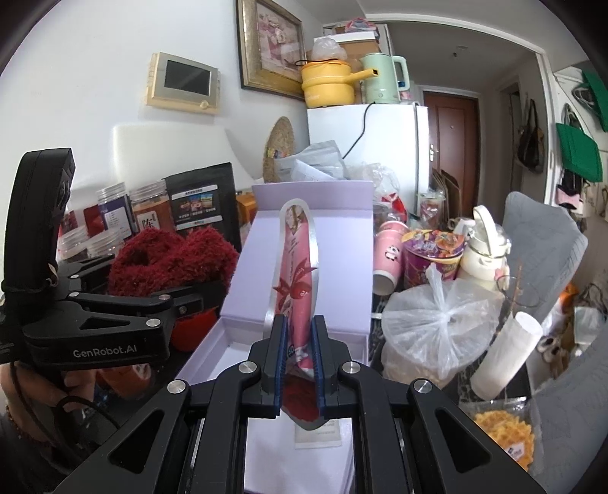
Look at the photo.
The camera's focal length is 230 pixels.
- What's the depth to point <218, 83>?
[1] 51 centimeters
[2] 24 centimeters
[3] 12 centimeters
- [1] 51 centimeters
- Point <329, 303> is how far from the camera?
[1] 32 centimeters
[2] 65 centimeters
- [1] 32 centimeters
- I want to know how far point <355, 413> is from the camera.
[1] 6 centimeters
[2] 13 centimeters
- [1] 6 centimeters
